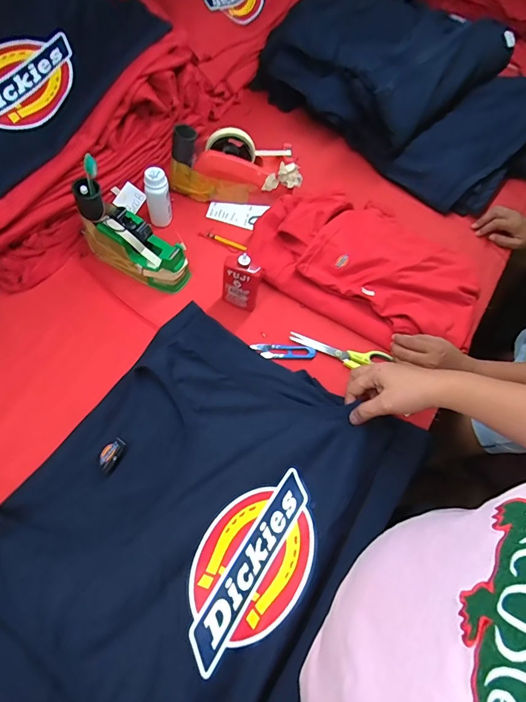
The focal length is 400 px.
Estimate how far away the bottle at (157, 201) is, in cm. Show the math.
Edge pixels: (153, 166), (161, 228)
Physical size ~ 10.7 cm
Size in pixels = sqrt((161 - 153)**2 + (228 - 166)**2) = 63 px
Depth = focal length * physical size / size in pixels = 400 * 10.7 / 63 = 67.9 cm
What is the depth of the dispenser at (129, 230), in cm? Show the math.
Edge pixels: (72, 185), (180, 290)
Physical size ~ 23.5 cm
Size in pixels = sqrt((180 - 72)**2 + (290 - 185)**2) = 151 px
Depth = focal length * physical size / size in pixels = 400 * 23.5 / 151 = 62.3 cm
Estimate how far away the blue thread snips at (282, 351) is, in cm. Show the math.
Edge pixels: (255, 351), (316, 352)
Physical size ~ 9.7 cm
Size in pixels = sqrt((316 - 255)**2 + (352 - 351)**2) = 61 px
Depth = focal length * physical size / size in pixels = 400 * 9.7 / 61 = 63.6 cm
